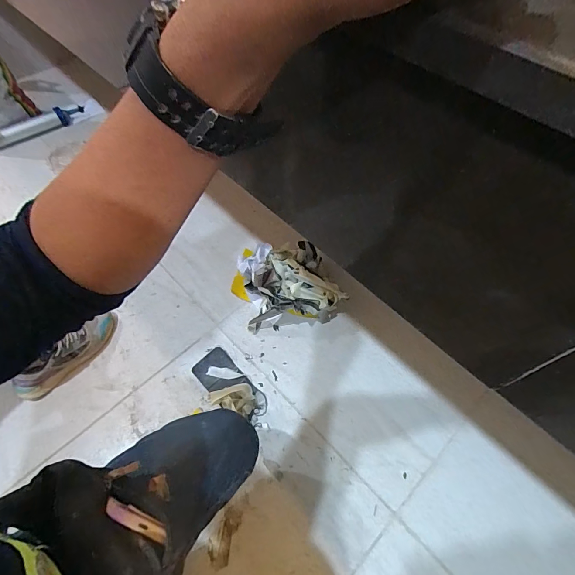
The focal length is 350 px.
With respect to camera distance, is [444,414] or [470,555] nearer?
[470,555]

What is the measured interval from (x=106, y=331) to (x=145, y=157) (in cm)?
86.0

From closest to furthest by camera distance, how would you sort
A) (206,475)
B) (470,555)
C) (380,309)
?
(206,475) → (470,555) → (380,309)

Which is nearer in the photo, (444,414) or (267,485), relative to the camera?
(267,485)

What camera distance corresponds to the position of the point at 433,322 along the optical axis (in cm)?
26.8

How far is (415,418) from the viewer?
83.6 cm

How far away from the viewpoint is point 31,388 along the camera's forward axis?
32.08 inches

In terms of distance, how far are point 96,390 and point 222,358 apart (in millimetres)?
312

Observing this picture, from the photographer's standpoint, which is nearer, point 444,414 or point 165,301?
point 444,414

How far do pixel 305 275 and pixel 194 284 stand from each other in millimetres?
343

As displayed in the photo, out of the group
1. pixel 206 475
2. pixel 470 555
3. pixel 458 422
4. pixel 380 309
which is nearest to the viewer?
pixel 206 475

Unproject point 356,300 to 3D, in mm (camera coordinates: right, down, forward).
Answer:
(197, 37, 986)

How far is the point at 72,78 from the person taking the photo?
1472 mm

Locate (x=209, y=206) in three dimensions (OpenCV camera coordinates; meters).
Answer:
(-0.256, -0.266, 1.133)

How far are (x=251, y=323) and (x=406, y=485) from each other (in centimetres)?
52.0

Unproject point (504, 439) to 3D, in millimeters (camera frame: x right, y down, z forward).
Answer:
(505, 356, 809)

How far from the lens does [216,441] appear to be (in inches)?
22.46

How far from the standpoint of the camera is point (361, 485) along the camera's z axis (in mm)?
764

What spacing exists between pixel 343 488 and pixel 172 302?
0.64 metres

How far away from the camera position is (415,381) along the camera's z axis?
0.89 metres

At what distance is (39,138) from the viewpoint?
4.228ft

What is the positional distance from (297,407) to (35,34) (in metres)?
1.66

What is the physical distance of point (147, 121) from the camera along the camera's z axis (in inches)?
6.81
